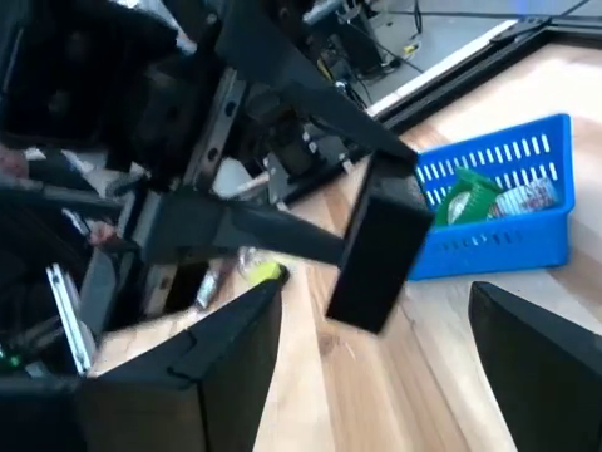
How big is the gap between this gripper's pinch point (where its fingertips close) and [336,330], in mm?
236

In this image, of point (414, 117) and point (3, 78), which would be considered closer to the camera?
point (3, 78)

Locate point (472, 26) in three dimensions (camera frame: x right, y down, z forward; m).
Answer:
(1.495, -1.736, 3.425)

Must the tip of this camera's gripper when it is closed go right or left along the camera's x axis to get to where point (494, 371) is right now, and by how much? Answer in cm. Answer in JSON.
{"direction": "right", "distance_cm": 2.3}

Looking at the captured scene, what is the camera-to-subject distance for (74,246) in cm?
61.9

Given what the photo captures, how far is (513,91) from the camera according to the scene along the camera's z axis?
0.466 m

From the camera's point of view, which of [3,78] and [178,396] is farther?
[3,78]

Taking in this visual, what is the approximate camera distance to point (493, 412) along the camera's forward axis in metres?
0.213

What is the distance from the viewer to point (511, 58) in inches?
20.35

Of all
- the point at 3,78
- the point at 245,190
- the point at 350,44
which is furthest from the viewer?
the point at 350,44

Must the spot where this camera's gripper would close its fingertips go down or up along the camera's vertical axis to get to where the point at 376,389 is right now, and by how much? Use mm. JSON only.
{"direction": "down", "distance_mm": 91}

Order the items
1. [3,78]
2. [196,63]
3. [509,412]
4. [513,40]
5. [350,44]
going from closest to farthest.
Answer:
[509,412]
[3,78]
[196,63]
[513,40]
[350,44]

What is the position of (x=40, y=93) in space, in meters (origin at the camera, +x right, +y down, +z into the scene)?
(-0.074, -0.038, 0.123)

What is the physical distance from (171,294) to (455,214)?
0.702ft

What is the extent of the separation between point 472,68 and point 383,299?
57.0cm

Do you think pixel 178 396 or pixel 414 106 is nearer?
pixel 178 396

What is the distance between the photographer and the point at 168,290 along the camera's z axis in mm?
177

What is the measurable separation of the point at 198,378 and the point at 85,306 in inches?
4.67

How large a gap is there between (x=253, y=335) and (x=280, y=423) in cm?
24.5

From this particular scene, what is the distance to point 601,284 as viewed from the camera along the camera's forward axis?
0.750 feet

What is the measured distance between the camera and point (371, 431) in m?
0.248

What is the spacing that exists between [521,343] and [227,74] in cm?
13.4

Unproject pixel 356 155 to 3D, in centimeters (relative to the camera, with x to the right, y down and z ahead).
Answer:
(7.8, -9.7, 55.6)

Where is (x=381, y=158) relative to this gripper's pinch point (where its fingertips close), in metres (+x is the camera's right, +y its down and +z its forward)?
(0.006, -0.041, 0.024)

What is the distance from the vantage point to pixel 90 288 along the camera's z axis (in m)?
0.158

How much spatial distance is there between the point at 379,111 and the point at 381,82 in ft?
9.770

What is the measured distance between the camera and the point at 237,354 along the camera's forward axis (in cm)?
7.4
